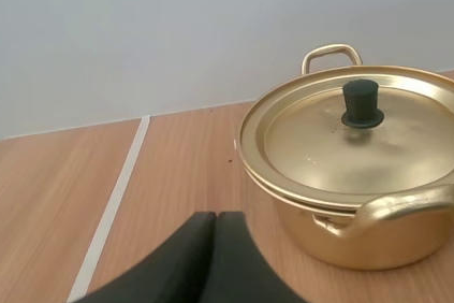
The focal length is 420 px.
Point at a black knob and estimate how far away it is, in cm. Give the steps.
Location: (361, 104)
Edge pixels: (362, 80), (362, 128)
Apparent span = 128 - 80 = 48 px
Physical span ~ 3.2 cm
Depth = focal length * physical span / apparent span = 420 * 3.2 / 48 = 28.0 cm
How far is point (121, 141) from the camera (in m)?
0.467
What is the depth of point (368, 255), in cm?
24.7
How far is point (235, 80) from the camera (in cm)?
48.6
